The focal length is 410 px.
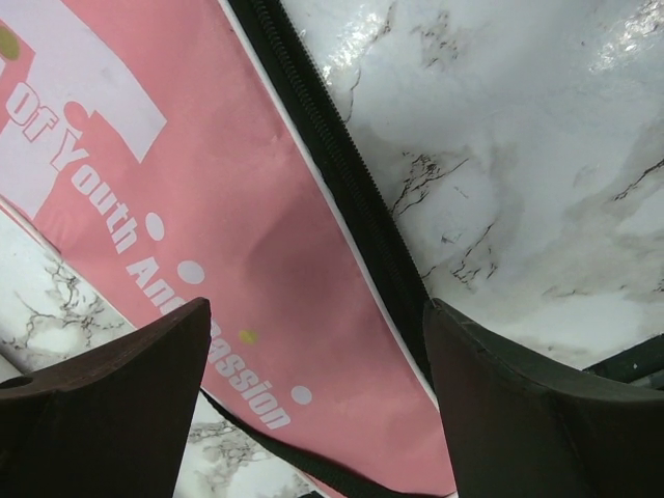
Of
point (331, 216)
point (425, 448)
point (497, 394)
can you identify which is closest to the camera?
point (497, 394)

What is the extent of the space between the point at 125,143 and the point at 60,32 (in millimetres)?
41

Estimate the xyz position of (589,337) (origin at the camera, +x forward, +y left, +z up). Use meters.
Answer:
(0.167, -0.106, -0.035)

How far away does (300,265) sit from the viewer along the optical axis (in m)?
0.163

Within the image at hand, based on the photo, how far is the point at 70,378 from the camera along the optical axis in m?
0.076

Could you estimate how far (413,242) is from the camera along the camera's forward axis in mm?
166

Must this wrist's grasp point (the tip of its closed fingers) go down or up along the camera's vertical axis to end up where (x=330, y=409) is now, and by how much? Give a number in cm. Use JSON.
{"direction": "down", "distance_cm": 5.5}

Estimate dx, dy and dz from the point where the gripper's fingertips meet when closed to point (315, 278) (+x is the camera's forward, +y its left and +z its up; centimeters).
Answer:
(1.5, 0.1, 0.9)

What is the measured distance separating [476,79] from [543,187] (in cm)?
4.5

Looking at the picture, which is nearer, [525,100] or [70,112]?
[525,100]

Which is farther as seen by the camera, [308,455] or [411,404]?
[308,455]

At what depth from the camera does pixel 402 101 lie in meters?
0.141

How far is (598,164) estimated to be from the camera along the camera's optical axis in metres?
0.135

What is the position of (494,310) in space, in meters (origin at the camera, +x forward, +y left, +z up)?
(0.172, -0.068, -0.024)

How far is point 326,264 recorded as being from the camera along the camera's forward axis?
16.1 centimetres

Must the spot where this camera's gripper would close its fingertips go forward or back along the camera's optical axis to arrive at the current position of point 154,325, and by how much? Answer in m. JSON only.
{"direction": "back", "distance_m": 0.037}

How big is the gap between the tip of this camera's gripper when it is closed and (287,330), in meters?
0.036

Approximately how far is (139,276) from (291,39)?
0.389 feet

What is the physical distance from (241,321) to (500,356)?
120mm

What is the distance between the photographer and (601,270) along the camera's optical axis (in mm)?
152

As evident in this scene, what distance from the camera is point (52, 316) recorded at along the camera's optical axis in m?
0.249

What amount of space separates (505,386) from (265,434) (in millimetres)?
162

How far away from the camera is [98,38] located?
0.140m

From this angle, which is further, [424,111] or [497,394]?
[424,111]

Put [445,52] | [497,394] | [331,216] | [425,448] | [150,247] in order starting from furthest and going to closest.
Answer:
1. [425,448]
2. [150,247]
3. [331,216]
4. [445,52]
5. [497,394]

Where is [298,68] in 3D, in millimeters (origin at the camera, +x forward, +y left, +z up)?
(135, 12, 62)

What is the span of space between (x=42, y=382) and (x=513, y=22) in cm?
15.1
